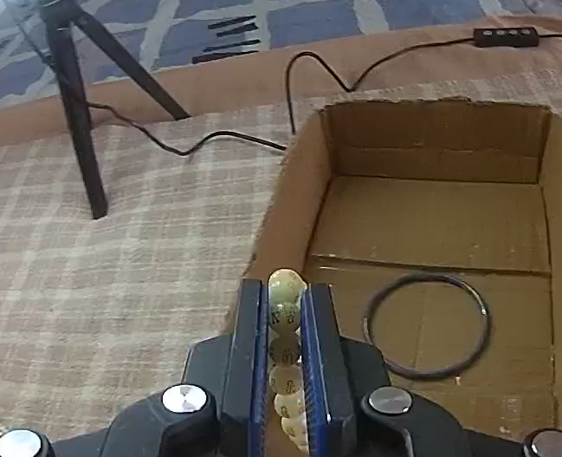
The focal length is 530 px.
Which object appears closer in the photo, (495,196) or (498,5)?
(495,196)

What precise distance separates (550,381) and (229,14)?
0.612 meters

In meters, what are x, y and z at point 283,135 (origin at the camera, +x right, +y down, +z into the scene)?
(0.002, -0.077, 0.444)

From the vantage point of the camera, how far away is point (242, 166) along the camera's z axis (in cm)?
42.8

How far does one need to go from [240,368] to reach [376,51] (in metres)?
0.475

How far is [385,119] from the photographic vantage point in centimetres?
35.2

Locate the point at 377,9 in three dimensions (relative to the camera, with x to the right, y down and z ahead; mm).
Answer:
(121, -266, 609)

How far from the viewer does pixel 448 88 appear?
1.463 ft

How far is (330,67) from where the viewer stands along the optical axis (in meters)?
0.506

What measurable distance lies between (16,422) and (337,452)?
0.969 feet

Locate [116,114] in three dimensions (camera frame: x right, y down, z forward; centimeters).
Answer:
(-16.8, -11.3, 51.9)

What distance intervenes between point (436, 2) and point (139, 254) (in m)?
0.474

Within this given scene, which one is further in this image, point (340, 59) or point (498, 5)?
point (498, 5)

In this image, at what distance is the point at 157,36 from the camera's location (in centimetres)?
67.5

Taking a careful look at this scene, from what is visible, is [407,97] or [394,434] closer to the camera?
[394,434]

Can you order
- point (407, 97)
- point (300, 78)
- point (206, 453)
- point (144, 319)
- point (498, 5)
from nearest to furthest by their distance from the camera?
point (206, 453)
point (144, 319)
point (407, 97)
point (300, 78)
point (498, 5)

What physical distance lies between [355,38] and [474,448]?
51.9cm

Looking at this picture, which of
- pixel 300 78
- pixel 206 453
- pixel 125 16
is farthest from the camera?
pixel 125 16

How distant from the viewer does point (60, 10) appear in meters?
0.368

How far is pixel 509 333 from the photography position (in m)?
0.278

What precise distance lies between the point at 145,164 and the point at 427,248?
25.5 cm

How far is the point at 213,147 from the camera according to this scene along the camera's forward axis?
1.480 feet

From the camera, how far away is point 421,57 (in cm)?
48.8
